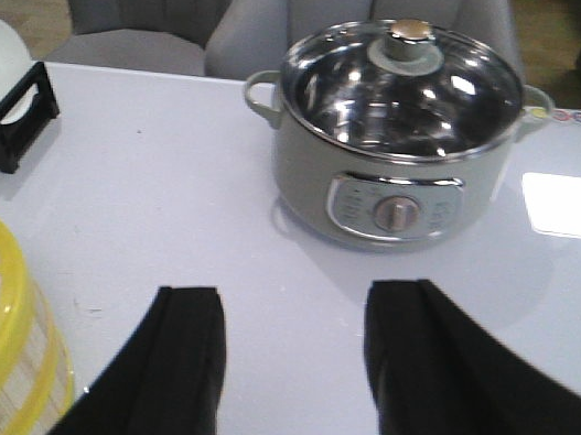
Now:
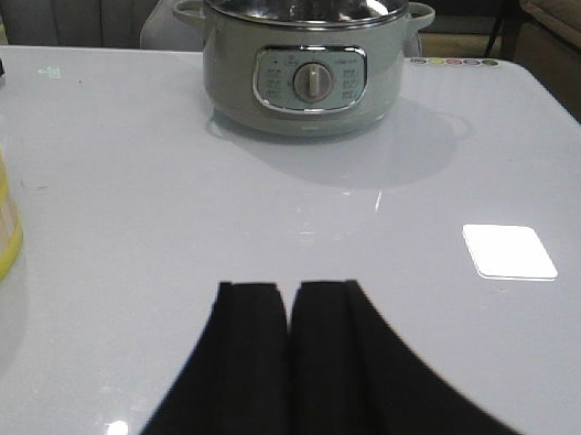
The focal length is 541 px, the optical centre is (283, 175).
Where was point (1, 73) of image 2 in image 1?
[57, 113]
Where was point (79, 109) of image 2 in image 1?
[137, 176]
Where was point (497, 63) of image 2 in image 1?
out of view
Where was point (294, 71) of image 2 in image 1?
[377, 202]
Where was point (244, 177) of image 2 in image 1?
[309, 308]
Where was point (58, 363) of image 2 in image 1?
out of view
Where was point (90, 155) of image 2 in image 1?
[147, 257]
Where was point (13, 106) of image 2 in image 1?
[69, 167]
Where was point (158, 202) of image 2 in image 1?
hidden
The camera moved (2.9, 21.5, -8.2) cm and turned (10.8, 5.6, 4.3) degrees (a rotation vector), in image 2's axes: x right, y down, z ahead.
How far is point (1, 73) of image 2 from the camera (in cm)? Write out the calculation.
In image 1: (57, 113)
Lens distortion: small
With the camera's turn undone = (57, 113) rotated by (-10.8, -5.6, -4.3) degrees = (-8, 235)
Disparity in y = 235 − 73 = 162 px
Pixels from centre = 235 − 175 = 60 px
Depth = (focal length × move down − pixels from centre × move ahead) / disparity = (541 × 21.5 − 60 × (-8.2)) / 162 = (11631.5 − (-492)) / 162 = 12123.5 / 162 = 74.8 cm
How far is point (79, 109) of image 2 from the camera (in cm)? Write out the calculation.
In image 1: (137, 176)
Lens distortion: small
With the camera's turn undone = (137, 176) rotated by (-10.8, -5.6, -4.3) degrees = (79, 295)
Disparity in y = 295 − 109 = 186 px
Pixels from centre = 295 − 175 = 120 px
Depth = (focal length × move down − pixels from centre × move ahead) / disparity = (541 × 21.5 − 120 × (-8.2)) / 186 = (11631.5 − (-984)) / 186 = 12615.5 / 186 = 67.8 cm
